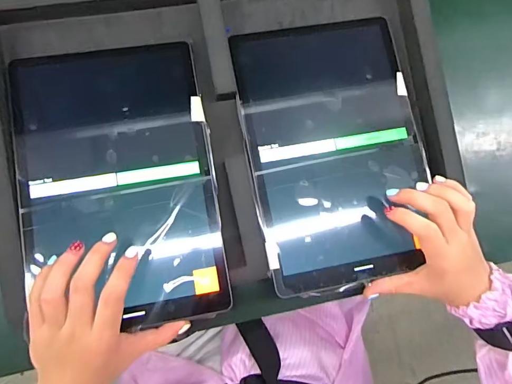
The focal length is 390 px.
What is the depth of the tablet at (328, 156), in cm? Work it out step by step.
Edges: (312, 26), (361, 284)
Real span ≈ 25.0 cm
Span in the image = √((361 − 312)² + (284 − 26)²) = 263 px
Distance = focal length × real span ÷ span in the image = 390 × 25.0 ÷ 263 = 37.1 cm
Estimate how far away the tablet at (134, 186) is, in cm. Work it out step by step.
Edges: (100, 50), (132, 331)
Real span ≈ 25.3 cm
Span in the image = √((132 − 100)² + (331 − 50)²) = 283 px
Distance = focal length × real span ÷ span in the image = 390 × 25.3 ÷ 283 = 34.9 cm
